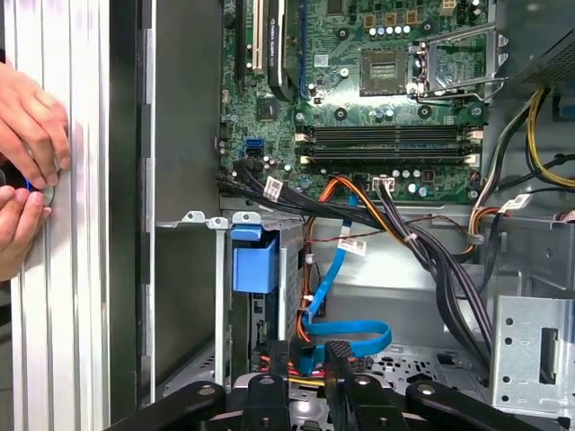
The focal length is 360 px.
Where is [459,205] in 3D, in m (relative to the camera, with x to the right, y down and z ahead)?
(0.159, -0.014, 0.324)

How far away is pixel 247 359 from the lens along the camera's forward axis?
22.1 cm

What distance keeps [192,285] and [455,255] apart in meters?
0.225

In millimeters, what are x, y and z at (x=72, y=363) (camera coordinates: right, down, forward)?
(-264, 177, 436)

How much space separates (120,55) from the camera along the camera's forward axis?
0.207 m

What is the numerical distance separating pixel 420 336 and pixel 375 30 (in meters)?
0.293

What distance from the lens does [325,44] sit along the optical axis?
1.109 ft

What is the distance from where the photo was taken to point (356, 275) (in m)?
0.357

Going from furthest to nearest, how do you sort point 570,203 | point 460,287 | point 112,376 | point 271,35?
point 570,203, point 271,35, point 460,287, point 112,376

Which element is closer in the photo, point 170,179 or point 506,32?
point 170,179

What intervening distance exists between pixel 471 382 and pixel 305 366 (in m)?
0.176

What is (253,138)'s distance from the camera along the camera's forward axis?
1.147 feet

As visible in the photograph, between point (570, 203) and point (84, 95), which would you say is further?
point (84, 95)

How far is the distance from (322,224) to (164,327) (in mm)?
178

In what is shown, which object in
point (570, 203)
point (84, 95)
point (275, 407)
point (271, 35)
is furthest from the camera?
point (84, 95)

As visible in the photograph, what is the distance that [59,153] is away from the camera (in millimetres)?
408

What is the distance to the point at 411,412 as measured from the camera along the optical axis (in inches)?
4.02

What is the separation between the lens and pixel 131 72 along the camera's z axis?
0.206 metres

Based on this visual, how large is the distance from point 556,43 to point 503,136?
0.101 m

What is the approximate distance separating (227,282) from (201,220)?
4.2cm

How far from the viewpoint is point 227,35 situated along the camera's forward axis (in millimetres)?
359

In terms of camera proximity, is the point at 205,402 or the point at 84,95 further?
the point at 84,95

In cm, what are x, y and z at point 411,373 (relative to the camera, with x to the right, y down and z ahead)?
(11.1, 13.5, 31.0)
